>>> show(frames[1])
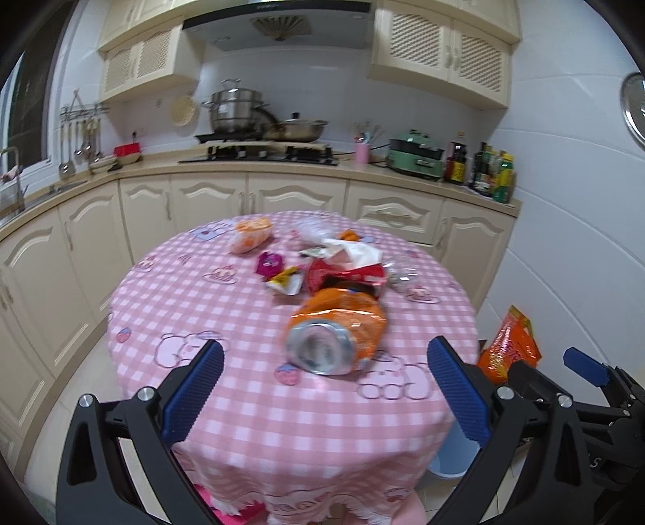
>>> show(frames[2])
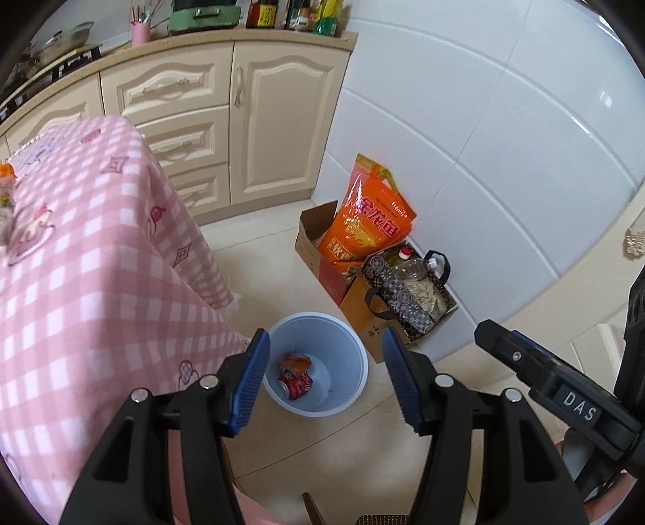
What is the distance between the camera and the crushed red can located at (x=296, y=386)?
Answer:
676 mm.
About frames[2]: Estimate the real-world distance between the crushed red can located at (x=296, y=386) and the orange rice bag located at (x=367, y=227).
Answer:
542 mm.
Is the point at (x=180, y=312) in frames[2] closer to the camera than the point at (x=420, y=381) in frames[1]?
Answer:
Yes.
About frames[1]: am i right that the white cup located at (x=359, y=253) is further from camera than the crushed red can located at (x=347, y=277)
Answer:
Yes.
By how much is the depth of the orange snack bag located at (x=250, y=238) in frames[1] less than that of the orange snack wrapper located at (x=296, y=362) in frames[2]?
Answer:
324 mm.
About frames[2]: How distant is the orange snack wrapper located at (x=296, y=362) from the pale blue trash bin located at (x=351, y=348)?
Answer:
213 mm.
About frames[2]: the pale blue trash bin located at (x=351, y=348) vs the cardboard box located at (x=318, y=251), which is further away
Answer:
The cardboard box.
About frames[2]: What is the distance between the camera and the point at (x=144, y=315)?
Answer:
100 mm.
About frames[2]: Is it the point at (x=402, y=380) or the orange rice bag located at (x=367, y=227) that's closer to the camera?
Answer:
The point at (x=402, y=380).
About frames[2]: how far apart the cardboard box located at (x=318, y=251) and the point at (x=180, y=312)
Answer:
779 mm.
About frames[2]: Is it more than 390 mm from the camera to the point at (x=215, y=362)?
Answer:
No.
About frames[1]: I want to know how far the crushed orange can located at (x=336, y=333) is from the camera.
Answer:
212 mm.
